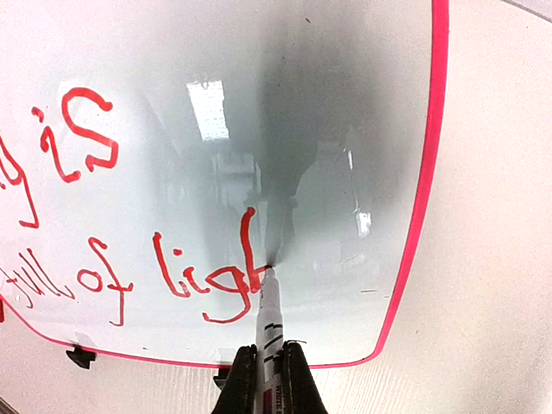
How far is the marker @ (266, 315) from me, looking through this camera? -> 0.108 meters
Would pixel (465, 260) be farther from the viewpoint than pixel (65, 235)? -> yep
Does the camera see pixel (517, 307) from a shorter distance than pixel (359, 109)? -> nope
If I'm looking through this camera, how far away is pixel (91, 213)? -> 0.129 meters
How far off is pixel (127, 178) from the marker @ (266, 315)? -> 0.080 meters
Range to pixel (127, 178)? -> 0.116 meters
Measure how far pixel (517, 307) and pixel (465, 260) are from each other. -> 0.086 meters
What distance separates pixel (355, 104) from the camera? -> 0.094 meters
